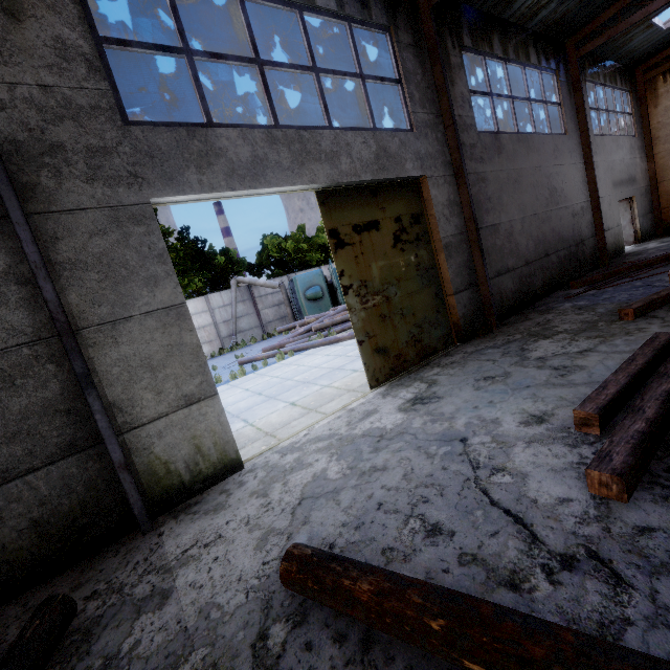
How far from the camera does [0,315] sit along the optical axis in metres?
3.51

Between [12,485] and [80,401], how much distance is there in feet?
3.25

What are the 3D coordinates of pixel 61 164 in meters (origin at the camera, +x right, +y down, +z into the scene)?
(-3.13, -1.94, 3.82)

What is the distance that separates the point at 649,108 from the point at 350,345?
18815 millimetres

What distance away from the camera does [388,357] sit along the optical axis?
684 centimetres

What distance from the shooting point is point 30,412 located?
3.62 m

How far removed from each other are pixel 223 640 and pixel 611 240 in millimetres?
17404

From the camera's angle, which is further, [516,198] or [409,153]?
[516,198]

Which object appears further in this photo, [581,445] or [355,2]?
[355,2]

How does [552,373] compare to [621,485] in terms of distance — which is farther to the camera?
[552,373]

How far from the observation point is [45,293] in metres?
3.52

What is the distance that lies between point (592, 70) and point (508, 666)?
734 inches

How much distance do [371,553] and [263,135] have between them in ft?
18.6

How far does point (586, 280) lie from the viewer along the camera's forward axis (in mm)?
10180

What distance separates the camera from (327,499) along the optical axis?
12.0ft

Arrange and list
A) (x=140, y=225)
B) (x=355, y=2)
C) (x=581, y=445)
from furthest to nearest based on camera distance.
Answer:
(x=355, y=2) > (x=140, y=225) > (x=581, y=445)

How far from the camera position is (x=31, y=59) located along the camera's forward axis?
12.2ft

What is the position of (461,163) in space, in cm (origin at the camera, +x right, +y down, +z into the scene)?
(290, -394, 770)

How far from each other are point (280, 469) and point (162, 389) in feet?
6.15

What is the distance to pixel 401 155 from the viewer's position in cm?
692

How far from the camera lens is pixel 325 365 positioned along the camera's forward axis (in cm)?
1012

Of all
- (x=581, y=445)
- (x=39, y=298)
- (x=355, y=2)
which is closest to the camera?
(x=581, y=445)

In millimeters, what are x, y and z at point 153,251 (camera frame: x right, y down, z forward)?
(-2342, -1073, 4320)
